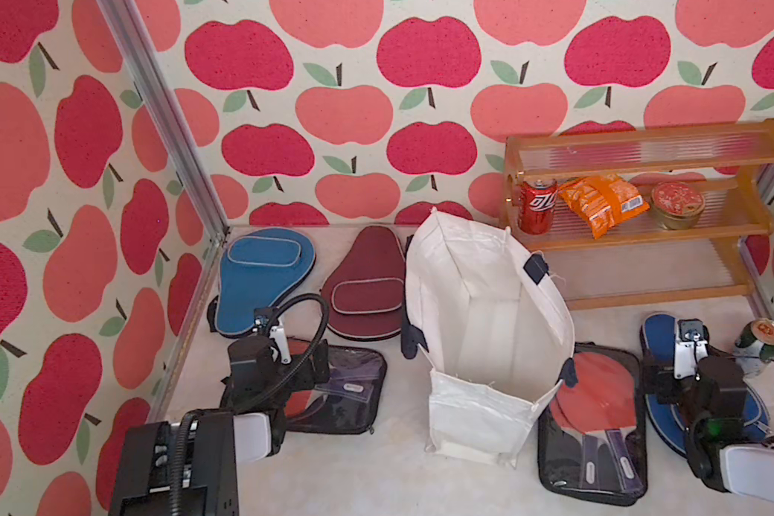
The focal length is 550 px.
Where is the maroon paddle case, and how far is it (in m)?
(365, 286), 1.067 m
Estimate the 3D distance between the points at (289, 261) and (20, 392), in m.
0.51
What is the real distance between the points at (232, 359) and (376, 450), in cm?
30.7
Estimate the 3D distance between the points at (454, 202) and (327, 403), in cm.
52.3
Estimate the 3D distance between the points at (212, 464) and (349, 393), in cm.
45.8
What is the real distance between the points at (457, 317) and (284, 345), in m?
0.33
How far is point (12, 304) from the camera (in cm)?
68.7
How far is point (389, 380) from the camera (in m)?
0.99
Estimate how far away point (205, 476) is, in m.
0.47
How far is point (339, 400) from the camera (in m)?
0.94
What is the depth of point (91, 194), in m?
0.85
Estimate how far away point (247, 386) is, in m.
0.74
